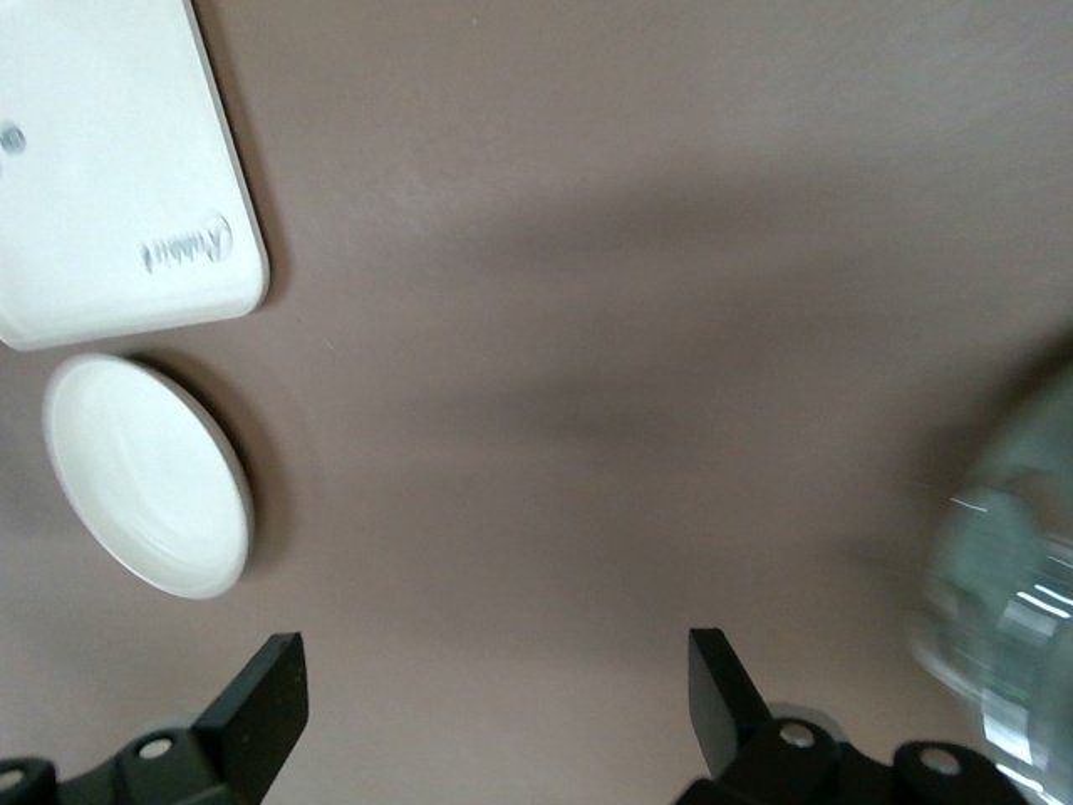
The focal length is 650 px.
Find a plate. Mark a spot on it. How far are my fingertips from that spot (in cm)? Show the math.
Where the fingertips would meet: pixel (498, 641), depth ~ 16.4 cm
Plate: pixel (146, 468), depth ~ 51.5 cm
Ahead = object depth - fingertip depth = 51.5 - 16.4 = 35.1 cm
Right of the fingertips ~ -30.5 cm
Down from the fingertips ~ -0.9 cm
Total distance = sqrt(ahead**2 + right**2 + down**2) = sqrt(35.1**2 + (-30.5)**2 + (-0.9)**2) = 46.5 cm
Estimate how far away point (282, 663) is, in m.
0.14
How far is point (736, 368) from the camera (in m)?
0.31
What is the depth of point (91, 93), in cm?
40.3
